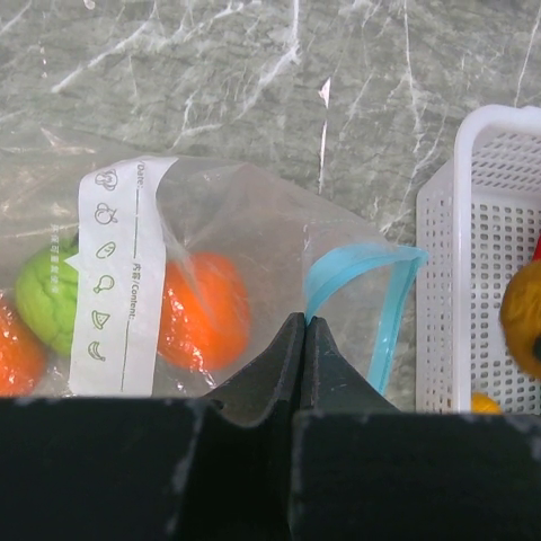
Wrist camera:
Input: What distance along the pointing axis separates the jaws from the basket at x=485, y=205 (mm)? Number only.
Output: 243
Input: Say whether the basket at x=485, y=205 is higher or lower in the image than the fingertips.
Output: higher
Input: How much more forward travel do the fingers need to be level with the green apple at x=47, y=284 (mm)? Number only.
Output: 60
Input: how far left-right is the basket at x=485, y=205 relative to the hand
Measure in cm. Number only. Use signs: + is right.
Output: 15.5
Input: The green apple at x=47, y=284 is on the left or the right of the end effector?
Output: left
